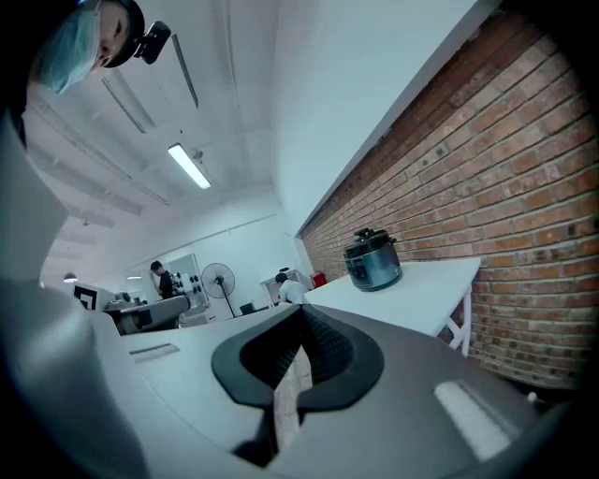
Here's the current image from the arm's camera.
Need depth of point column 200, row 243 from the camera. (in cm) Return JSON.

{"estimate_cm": 312.5}

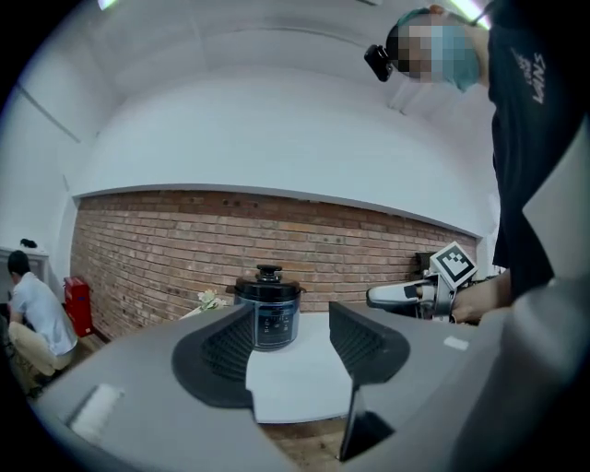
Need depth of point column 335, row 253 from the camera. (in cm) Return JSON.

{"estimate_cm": 84.1}

